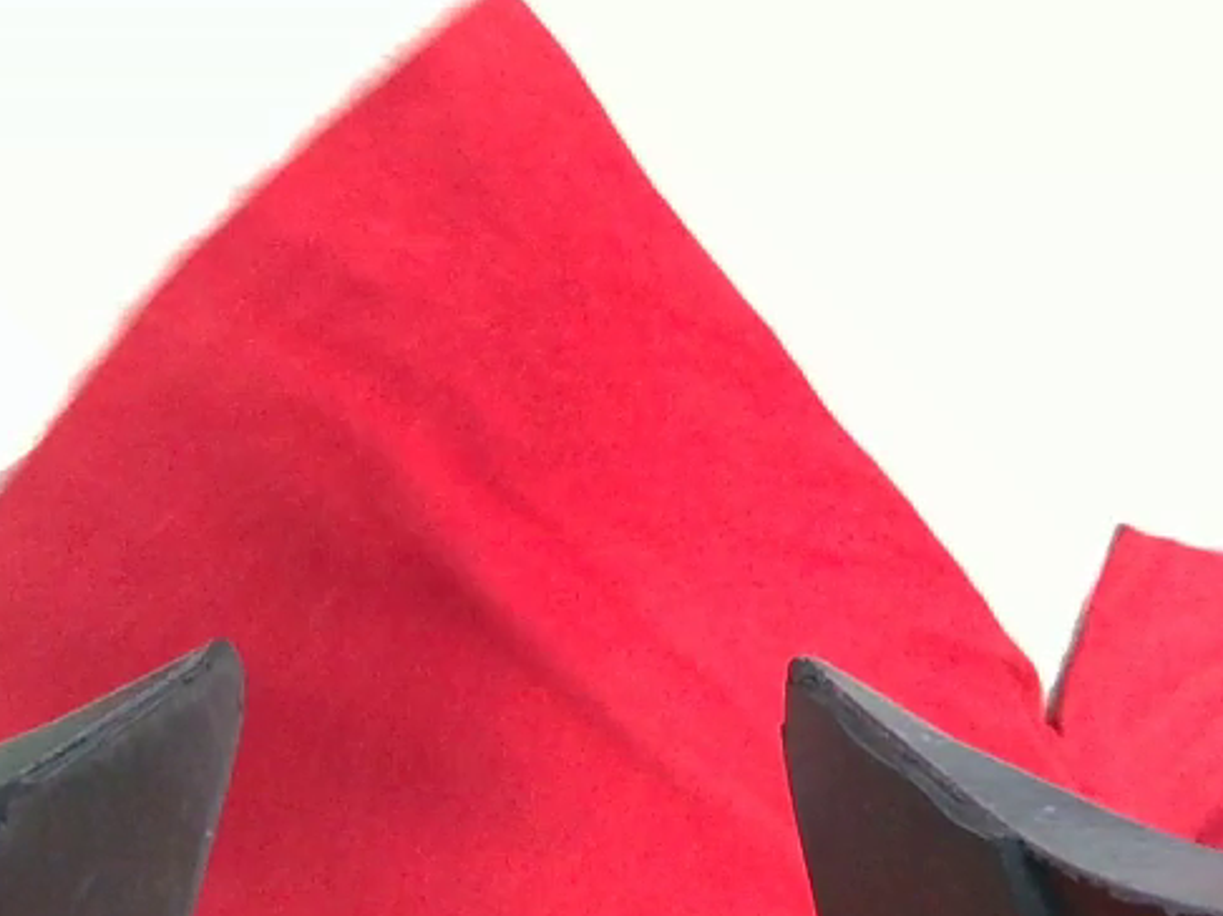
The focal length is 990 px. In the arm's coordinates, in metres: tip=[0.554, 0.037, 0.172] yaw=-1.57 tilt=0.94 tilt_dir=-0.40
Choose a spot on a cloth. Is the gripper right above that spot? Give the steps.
Cloth: pixel (446, 436)
Where the gripper would land: (284, 599)
Offset right in the picture ~ 0.047 m
Offset up in the picture ~ 0.048 m
Picture right, in the arm's axes = (cos(yaw), sin(yaw)) = (cos(-1.57), sin(-1.57)) = (0.001, -1.000)
Picture up, in the arm's axes = (-sin(yaw), cos(yaw)) = (1.000, 0.001)
Move = offset right * picture right + offset up * picture up = 0.047 * (0.001, -1.000) + 0.048 * (1.000, 0.001) = (0.048, -0.047) m
Goal = tip + move = (0.554, 0.037) + (0.048, -0.047) = (0.602, -0.010) m
Length of the move = sqrt(0.048**2 + (-0.047)**2) = 0.067 m
Lined up (within 0.02 m)? 0.067 >= 0.02, so no
